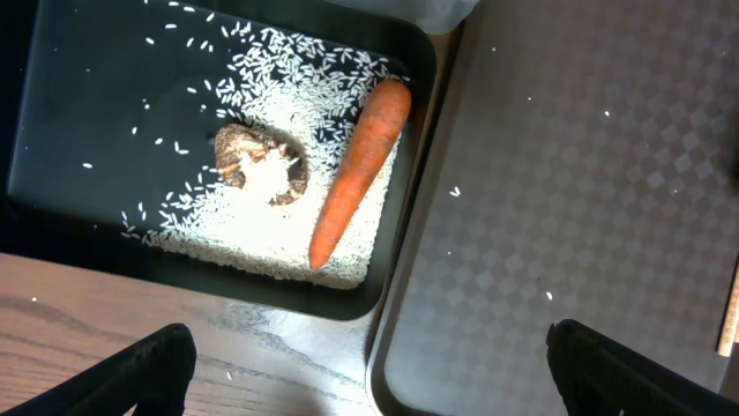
which way to nudge the arm for the black tray at 47,221, left or right
Reply in plain English.
Answer: Should be left.
In a straight line, how far is the carrot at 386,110 from the fingertips? Reply in plain English.
Answer: Close to 0.166 m.
Tell me whether the jaws would still fall short of the black tray at 47,221 once pushed 0.07 m along their axis. Yes or no?
Answer: Yes
